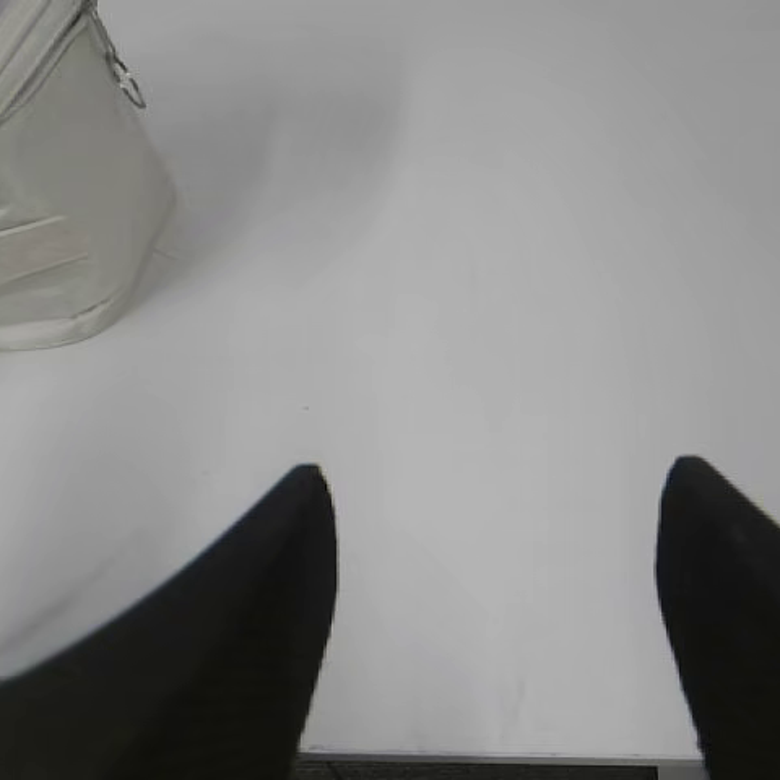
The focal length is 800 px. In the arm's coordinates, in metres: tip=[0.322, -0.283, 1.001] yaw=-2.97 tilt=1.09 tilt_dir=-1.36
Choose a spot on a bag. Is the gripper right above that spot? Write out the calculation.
Bag: at (57, 210)
Going straight down, the gripper lands: below the image
Error right in the image ~ -0.199 m
Error up in the image ~ 0.221 m
Image right, in the arm's axes = (cos(yaw), sin(yaw)) = (cos(-2.97), sin(-2.97)) = (-0.985, -0.171)
Image up, in the arm's axes = (-sin(yaw), cos(yaw)) = (0.171, -0.985)
Move = error right * image right + error up * image up = -0.199 * (-0.985, -0.171) + 0.221 * (0.171, -0.985) = (0.234, -0.184) m
New position = tip + move = (0.322, -0.283) + (0.234, -0.184) = (0.556, -0.467) m
Length of the move = sqrt(0.234**2 + (-0.184)**2) = 0.298 m
Lined up (within 0.02 m)? 0.298 >= 0.02, so no
